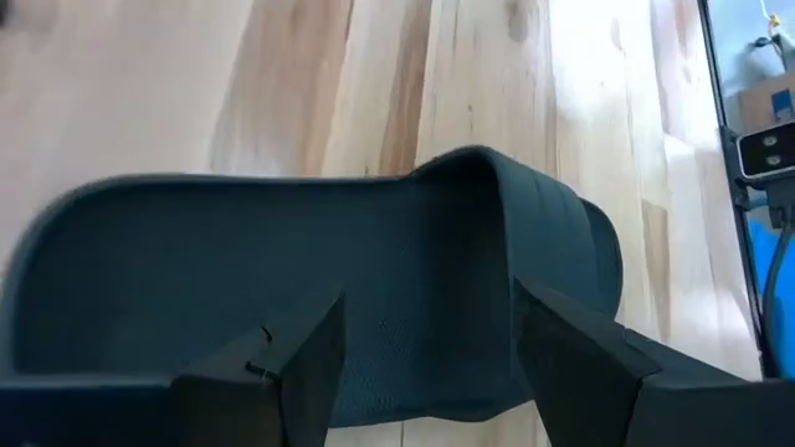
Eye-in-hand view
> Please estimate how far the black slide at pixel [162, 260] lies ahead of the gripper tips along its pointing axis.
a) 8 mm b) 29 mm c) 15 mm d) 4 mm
b
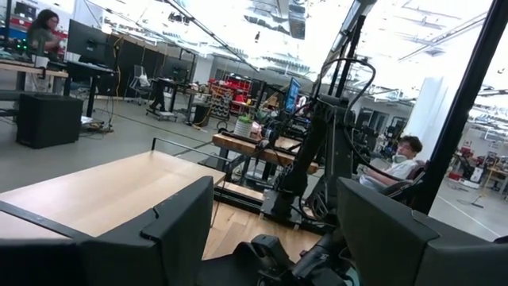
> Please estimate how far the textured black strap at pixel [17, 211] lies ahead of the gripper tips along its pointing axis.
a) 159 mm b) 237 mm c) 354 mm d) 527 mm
a
